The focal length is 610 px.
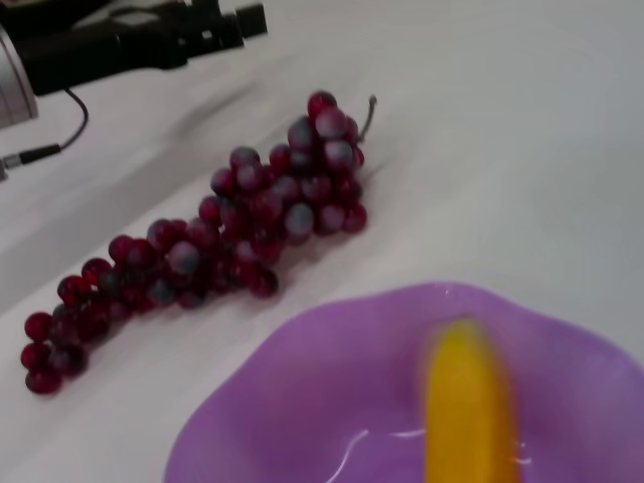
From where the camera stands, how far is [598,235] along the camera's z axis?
0.349 metres

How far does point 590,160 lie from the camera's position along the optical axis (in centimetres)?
38.5

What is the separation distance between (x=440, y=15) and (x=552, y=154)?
0.194 metres

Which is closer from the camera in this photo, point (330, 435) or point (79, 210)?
point (330, 435)

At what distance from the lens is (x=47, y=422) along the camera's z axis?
1.160 ft

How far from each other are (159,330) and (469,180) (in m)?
0.218

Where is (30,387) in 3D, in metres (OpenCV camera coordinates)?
(-0.173, 0.084, 0.357)

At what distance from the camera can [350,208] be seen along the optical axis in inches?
15.16

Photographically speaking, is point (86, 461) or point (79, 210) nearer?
point (86, 461)

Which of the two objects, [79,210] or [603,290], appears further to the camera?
[79,210]

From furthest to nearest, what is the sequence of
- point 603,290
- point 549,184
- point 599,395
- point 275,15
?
point 275,15 > point 549,184 > point 603,290 > point 599,395

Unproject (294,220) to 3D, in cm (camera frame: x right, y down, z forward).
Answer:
(-2.1, -1.3, 36.3)

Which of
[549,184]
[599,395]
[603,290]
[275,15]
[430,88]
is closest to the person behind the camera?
[599,395]

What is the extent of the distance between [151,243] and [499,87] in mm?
270

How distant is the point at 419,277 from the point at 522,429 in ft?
0.350

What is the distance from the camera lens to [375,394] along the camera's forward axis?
0.982 ft

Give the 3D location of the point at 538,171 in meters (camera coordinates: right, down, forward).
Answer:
(0.133, -0.045, 0.390)

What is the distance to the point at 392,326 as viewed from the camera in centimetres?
30.0

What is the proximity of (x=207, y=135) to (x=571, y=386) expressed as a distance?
34.0 centimetres

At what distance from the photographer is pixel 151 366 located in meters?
0.360

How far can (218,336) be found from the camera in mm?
363

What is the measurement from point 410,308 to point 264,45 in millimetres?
352

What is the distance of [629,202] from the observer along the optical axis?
14.13 inches
